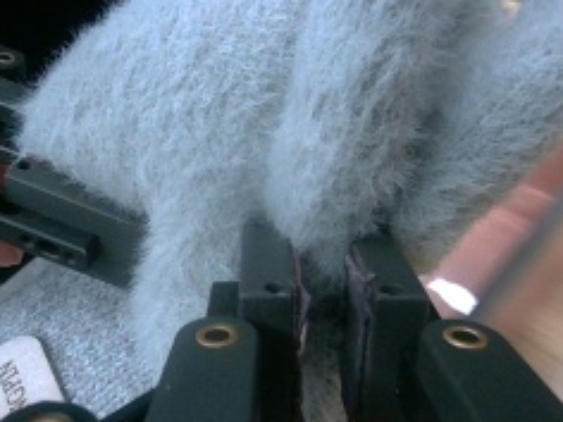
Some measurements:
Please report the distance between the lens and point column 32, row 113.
Approximately 12.9 centimetres.
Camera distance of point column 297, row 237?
Approximately 9.3 centimetres.
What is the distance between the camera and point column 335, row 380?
Approximately 9.3 centimetres.
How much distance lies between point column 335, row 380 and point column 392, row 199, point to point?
Approximately 3.4 centimetres.
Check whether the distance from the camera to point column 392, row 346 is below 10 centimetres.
Yes.
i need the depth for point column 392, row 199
Approximately 9.5 centimetres.
